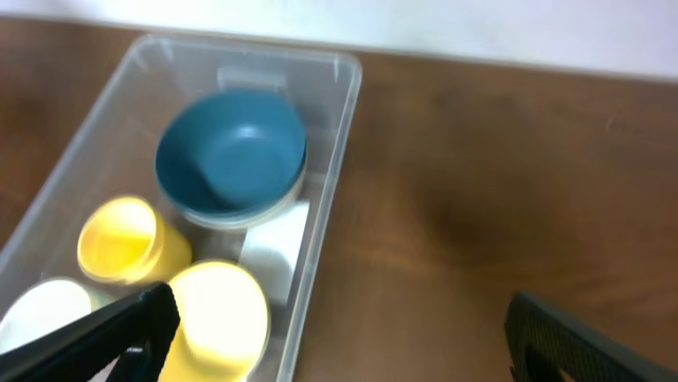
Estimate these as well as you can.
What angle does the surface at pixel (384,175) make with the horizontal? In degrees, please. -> 0 deg
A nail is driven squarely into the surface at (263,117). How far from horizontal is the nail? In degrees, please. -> 21 deg
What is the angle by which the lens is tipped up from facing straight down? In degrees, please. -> 26 deg
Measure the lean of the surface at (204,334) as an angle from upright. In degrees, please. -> 82 deg
